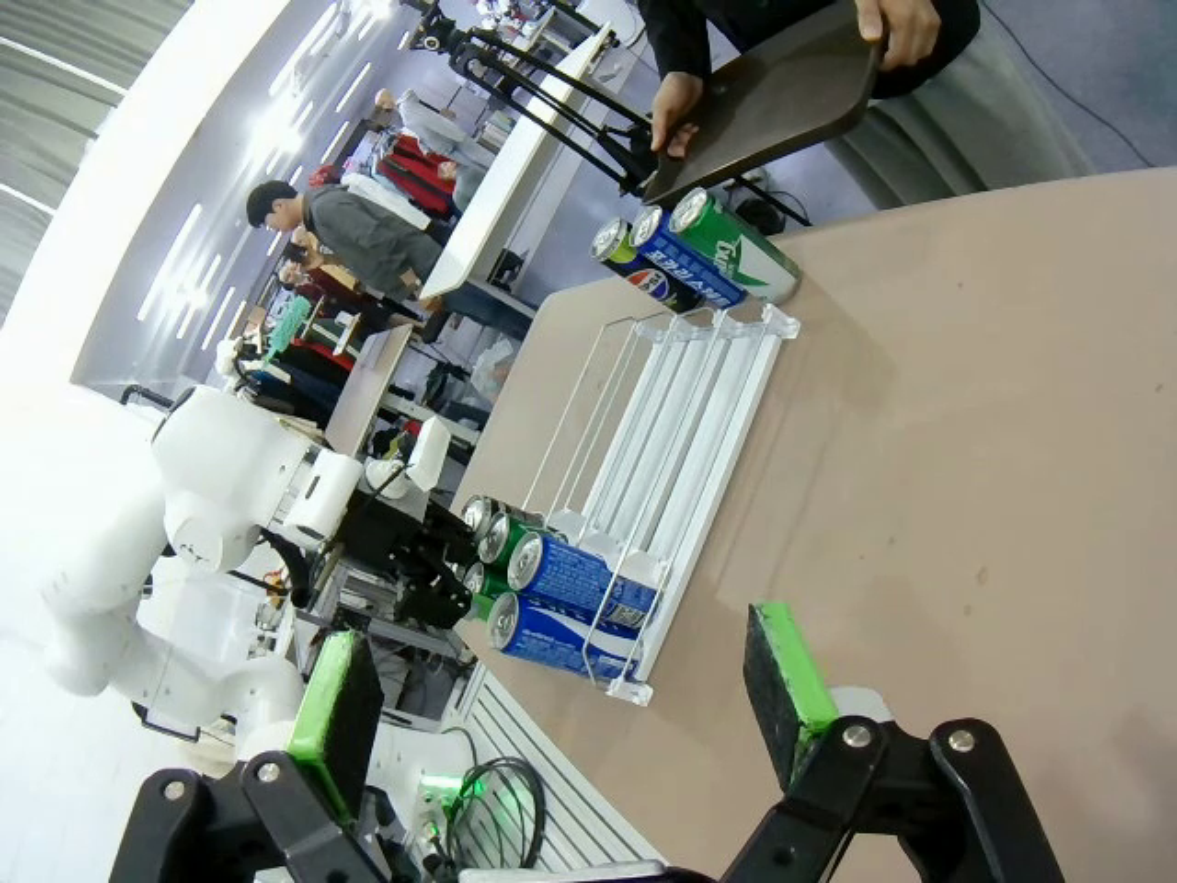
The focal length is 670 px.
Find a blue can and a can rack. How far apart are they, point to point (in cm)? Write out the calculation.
Blue can: pixel (651, 238), depth: about 63.8 cm
Can rack: pixel (672, 412), depth: about 70.5 cm
Offset across the image: about 17.2 cm
Depth offset = 70.5 - 63.8 = 6.7 cm
Total distance = sqrt(offset across the image^2 + depth offset^2) = sqrt(17.2^2 + 6.7^2) = 18.5 cm
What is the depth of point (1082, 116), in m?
1.242
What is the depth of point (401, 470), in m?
0.531
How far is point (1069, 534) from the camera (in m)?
0.316
